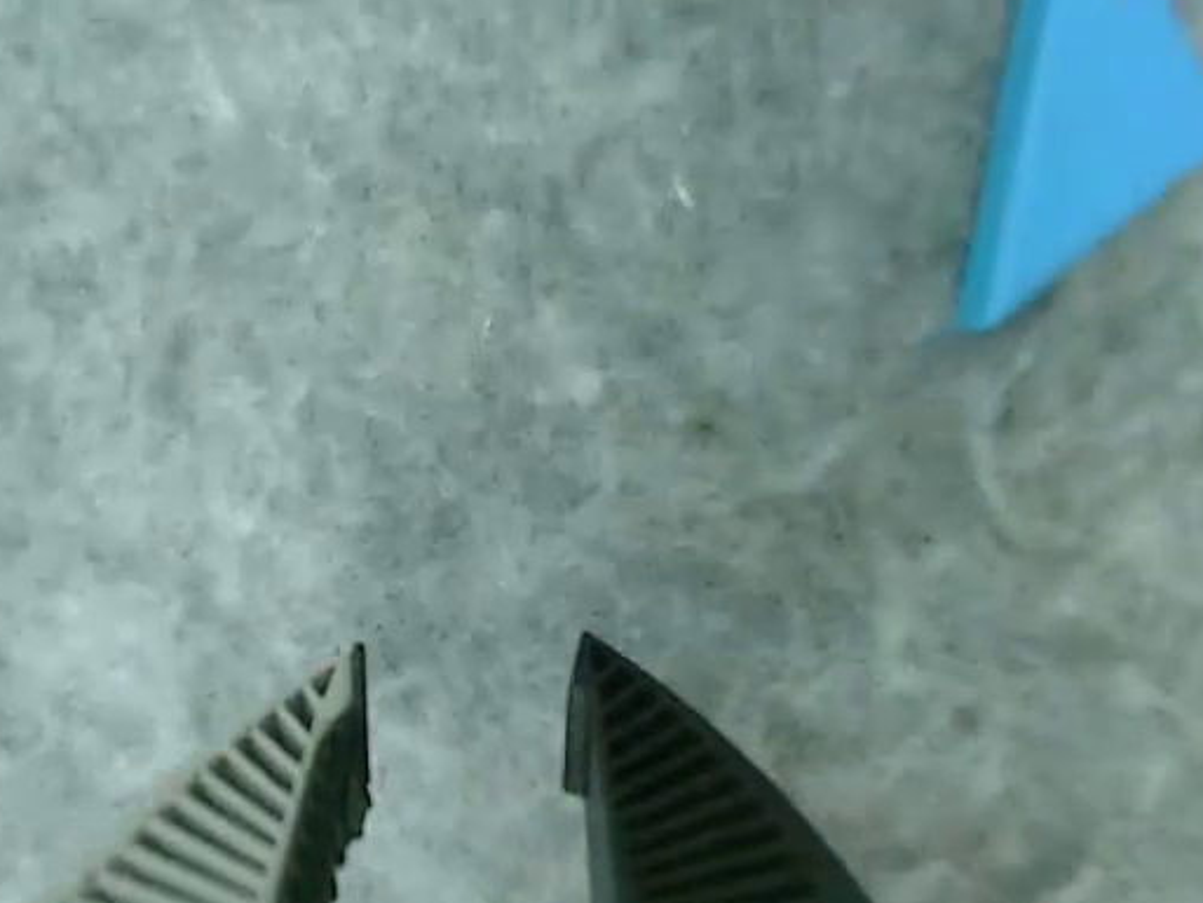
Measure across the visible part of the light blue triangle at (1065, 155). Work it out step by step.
True size ≈ 2.0 cm
Endpoints: (991, 141), (1180, 177)
Apparent size = √((1180 − 991)² + (177 − 141)²) = 192 px
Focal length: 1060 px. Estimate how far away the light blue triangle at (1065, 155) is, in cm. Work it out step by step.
Depth = focal length × true size ÷ apparent size = 1060 × 2.0 ÷ 192 = 11.0 cm
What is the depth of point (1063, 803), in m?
0.142
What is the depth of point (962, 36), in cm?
12.2
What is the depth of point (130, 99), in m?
0.120
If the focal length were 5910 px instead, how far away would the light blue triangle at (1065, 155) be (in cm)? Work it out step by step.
Depth = focal length × true size ÷ apparent size = 5910 × 2.0 ÷ 192 = 61.6 cm
